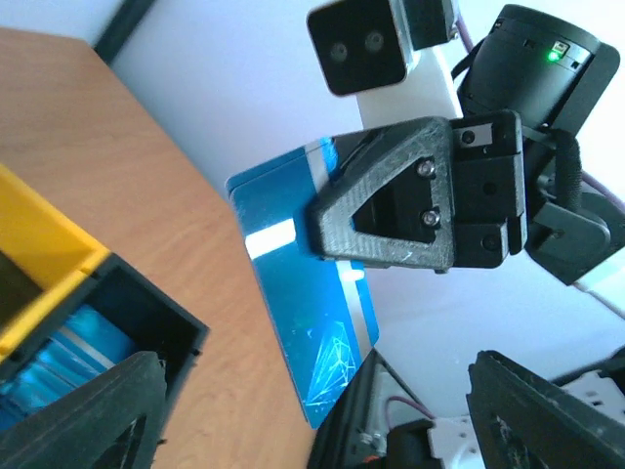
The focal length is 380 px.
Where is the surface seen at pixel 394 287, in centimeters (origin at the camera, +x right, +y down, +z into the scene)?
(16.0, 9.8, 72.5)

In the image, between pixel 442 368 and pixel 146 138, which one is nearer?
pixel 146 138

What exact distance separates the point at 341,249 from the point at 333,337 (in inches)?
1.21

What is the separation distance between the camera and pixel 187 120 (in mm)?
710

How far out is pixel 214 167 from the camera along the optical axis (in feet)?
2.38

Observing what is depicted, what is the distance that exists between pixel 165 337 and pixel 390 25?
343mm

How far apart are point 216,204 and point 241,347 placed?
26.4cm

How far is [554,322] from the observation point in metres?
0.67

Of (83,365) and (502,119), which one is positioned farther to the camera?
(83,365)

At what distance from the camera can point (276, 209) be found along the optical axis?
11.3cm

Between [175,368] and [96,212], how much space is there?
0.771 feet

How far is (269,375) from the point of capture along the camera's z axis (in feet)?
1.71

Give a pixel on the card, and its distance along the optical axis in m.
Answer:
[302, 293], 0.119 m

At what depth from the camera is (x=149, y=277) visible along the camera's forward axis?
18.24 inches

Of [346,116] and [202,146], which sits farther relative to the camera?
[202,146]

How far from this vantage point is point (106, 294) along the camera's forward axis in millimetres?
363

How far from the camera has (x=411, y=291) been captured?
71.9cm

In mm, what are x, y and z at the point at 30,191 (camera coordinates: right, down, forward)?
(-238, -37, 324)
